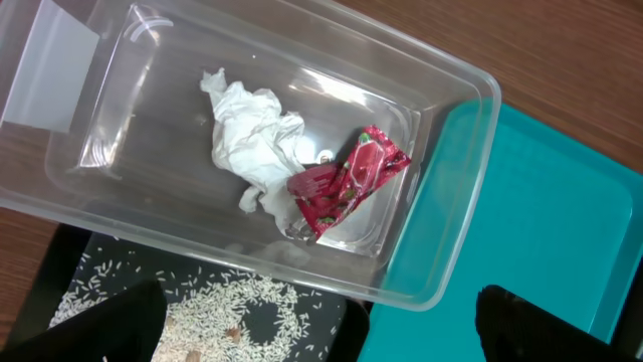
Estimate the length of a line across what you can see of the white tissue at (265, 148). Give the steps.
True size ≈ 7.1 cm
Endpoints: (212, 158), (295, 144)
Size in pixels = √((295 − 212)² + (158 − 144)²) = 84 px
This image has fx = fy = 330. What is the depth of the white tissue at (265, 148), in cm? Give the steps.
Distance from the camera = focal length × true size ÷ size in pixels = 330 × 7.1 ÷ 84 = 27.9 cm
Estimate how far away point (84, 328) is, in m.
0.065
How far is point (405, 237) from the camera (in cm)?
33.7
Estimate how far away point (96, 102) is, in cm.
27.4
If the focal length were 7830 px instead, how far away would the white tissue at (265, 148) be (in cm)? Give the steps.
Distance from the camera = focal length × true size ÷ size in pixels = 7830 × 7.1 ÷ 84 = 661.8 cm
